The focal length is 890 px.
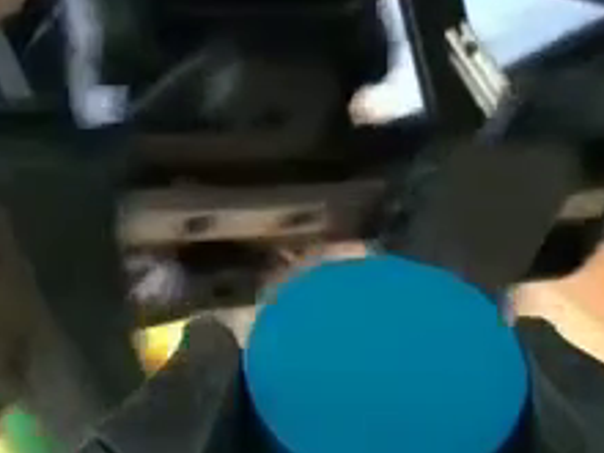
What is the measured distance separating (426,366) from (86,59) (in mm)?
109

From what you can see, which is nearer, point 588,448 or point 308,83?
point 588,448

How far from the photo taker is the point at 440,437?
3.38 inches

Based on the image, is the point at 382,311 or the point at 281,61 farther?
the point at 281,61

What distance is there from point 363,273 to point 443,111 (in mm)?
548

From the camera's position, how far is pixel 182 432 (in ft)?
0.24

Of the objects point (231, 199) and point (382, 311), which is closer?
point (382, 311)

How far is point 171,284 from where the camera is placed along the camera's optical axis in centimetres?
18.5

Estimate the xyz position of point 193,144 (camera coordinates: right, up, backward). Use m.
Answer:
(-0.020, 0.015, -0.165)

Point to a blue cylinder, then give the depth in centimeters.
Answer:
[377, 418], 8.7 centimeters

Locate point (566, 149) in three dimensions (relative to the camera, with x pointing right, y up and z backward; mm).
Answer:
(51, 15, -172)

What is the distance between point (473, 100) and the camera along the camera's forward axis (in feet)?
2.03

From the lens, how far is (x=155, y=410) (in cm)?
7.9

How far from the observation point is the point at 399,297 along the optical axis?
9.7 cm

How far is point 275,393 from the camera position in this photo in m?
0.09

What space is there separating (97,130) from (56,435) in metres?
0.05

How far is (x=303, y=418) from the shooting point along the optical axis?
0.09m

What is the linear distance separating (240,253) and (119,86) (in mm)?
44
